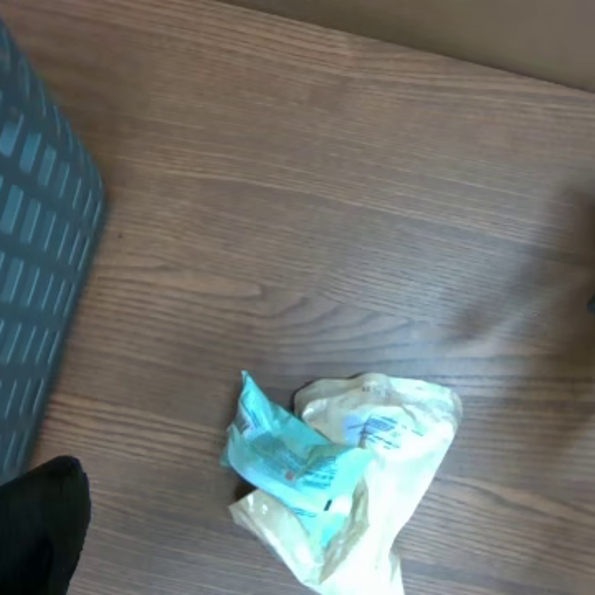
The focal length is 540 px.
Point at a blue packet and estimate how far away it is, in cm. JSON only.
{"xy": [308, 470], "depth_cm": 37.1}
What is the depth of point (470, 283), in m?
0.475
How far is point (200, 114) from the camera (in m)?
0.480
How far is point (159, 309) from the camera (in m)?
0.452
